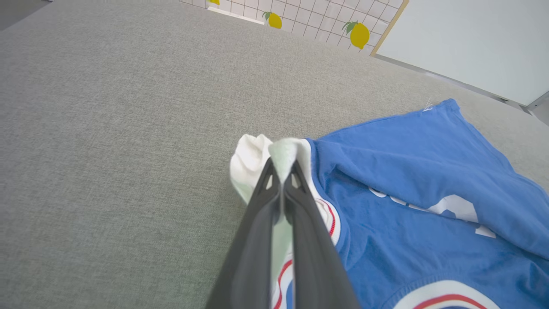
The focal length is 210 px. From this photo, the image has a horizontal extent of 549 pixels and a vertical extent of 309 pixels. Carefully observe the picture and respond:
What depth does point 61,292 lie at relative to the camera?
11.9 cm

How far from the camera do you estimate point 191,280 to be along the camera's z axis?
13.9 cm

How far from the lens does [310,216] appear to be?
69mm

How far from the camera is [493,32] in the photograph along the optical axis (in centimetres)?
89.3

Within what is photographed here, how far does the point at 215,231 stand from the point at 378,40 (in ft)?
3.131

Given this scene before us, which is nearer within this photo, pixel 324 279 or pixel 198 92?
pixel 324 279

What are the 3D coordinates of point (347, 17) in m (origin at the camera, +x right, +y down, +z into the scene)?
(0.280, -0.485, 0.772)

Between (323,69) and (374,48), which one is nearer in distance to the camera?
(323,69)

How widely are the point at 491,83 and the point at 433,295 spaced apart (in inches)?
59.58

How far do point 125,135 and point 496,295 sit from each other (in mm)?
358

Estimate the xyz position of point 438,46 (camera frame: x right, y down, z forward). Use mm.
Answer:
(799, -484, 976)

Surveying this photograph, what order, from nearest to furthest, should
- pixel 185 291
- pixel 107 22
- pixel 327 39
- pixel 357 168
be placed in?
pixel 185 291, pixel 357 168, pixel 107 22, pixel 327 39

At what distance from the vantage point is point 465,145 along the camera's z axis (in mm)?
278

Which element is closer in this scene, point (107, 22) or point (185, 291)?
point (185, 291)

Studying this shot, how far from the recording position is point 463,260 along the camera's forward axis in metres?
0.181

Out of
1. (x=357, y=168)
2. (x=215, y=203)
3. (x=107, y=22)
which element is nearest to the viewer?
(x=215, y=203)

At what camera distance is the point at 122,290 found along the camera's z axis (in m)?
0.127

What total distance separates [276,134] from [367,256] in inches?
5.21

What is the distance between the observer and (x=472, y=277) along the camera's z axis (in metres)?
0.173

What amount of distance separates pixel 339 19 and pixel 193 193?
865 mm

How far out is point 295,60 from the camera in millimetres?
302

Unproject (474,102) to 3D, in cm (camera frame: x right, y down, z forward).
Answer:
(38.8, -8.5, 38.6)

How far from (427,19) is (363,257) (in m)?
1.147
